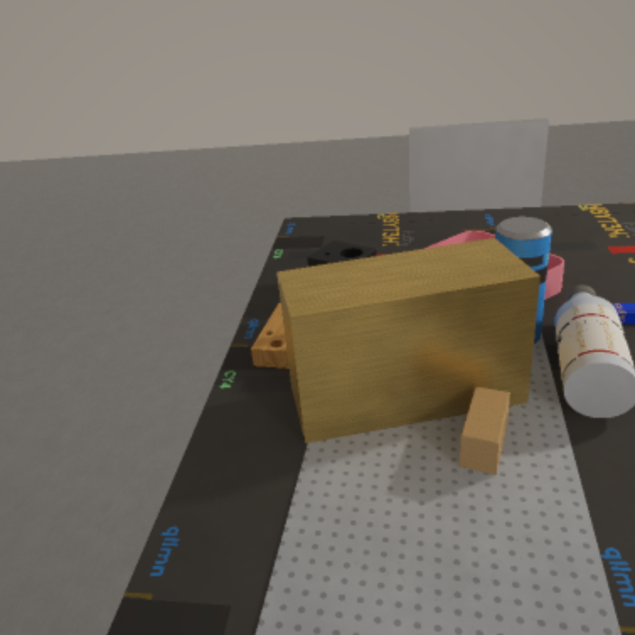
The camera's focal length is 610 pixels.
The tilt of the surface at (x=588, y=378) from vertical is 0 deg.
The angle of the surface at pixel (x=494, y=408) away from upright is 90 deg.
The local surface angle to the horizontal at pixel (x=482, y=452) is 90 deg.
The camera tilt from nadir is 60 deg.
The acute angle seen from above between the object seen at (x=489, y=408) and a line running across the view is 68 deg.
